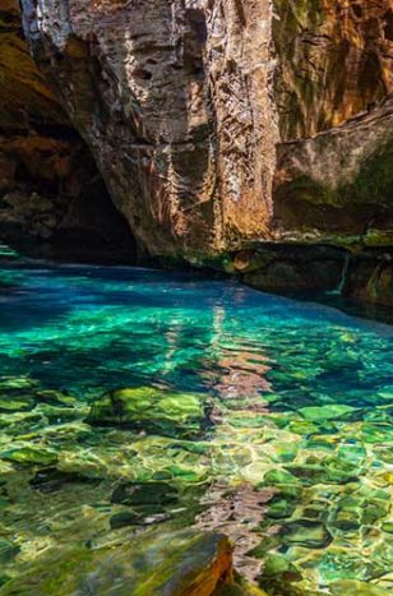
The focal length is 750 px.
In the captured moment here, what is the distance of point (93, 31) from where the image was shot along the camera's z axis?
1282cm

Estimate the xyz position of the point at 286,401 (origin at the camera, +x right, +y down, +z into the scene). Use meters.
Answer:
(0.68, 0.76, 5.66)

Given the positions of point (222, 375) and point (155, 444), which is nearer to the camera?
point (155, 444)

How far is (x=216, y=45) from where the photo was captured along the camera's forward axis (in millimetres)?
10747

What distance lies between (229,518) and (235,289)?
8165mm

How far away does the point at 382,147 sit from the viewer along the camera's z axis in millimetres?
8613

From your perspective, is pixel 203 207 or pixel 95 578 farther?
pixel 203 207

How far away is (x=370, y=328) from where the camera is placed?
843 cm

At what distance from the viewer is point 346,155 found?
8911mm

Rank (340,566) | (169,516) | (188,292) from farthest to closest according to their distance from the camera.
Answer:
(188,292) → (169,516) → (340,566)

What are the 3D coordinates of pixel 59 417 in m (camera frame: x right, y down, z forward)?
(-0.93, 0.81, 5.44)

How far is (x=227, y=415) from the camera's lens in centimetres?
537

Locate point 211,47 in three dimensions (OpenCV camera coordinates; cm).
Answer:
(21, -374, 1093)

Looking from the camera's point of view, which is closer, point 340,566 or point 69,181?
point 340,566

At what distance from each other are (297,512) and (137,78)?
9.97 m

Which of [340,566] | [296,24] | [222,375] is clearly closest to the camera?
[340,566]

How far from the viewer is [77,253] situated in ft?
55.0

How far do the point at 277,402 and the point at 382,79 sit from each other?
4897 millimetres

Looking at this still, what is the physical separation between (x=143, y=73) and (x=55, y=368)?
22.9ft

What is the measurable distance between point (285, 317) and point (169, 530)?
19.5 feet

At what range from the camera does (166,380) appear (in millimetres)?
6380

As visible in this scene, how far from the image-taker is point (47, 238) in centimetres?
1943

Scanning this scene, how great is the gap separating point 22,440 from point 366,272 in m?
6.40
